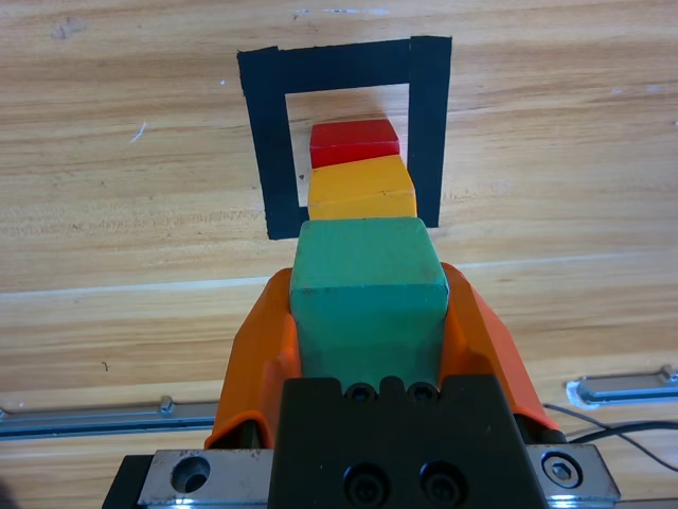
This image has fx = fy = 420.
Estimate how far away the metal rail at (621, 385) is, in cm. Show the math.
True span ≈ 2.1 cm
Edges: (620, 375), (623, 403)
Span in the image = √((623 - 620)² + (403 - 375)²) = 28 px
Distance = focal length × true span / span in the image = 420 × 2.1 / 28 = 31.5 cm
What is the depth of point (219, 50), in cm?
19.7
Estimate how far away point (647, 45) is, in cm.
19.9
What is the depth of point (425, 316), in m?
0.112
